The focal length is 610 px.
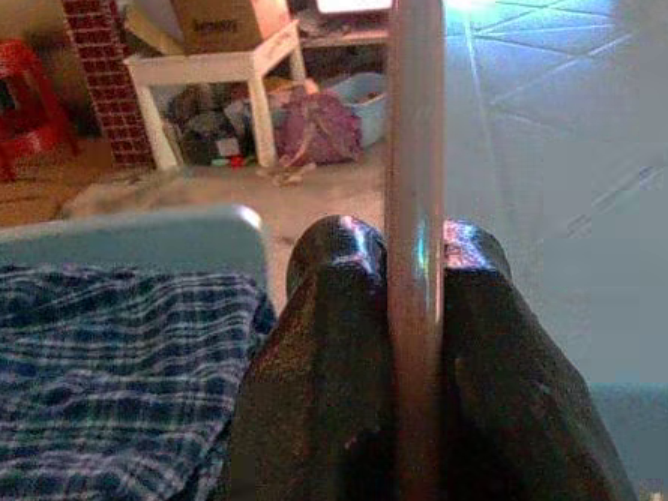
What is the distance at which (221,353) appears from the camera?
1.148 feet

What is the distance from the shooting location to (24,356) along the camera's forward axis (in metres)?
0.340

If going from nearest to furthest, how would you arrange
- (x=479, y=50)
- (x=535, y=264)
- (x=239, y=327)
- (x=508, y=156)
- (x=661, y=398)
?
(x=661, y=398)
(x=535, y=264)
(x=508, y=156)
(x=239, y=327)
(x=479, y=50)

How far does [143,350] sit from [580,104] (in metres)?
0.291

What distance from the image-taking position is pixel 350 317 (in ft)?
0.219

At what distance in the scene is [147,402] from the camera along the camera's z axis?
30.6 cm

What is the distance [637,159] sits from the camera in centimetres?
27.4

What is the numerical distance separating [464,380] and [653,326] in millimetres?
146

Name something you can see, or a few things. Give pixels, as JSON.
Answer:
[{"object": "hanger", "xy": [415, 80]}]

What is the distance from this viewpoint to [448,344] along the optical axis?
67 millimetres

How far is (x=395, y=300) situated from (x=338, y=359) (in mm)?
10

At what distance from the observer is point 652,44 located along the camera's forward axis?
427 millimetres

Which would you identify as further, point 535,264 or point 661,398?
point 535,264

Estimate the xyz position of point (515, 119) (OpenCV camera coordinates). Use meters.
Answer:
(0.102, -0.074, 0.334)

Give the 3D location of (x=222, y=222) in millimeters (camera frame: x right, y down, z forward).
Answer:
(-89, -23, 493)

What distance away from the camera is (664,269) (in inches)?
8.01

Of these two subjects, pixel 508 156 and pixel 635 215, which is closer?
pixel 635 215

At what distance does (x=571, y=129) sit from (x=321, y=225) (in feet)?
0.853
